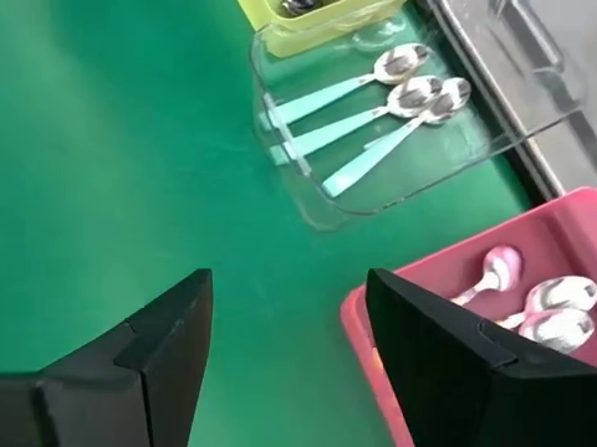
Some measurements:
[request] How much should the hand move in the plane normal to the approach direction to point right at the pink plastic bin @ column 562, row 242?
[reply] 11.5 in to the right and 4.2 in down
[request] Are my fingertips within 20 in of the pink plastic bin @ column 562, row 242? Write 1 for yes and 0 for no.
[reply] 1
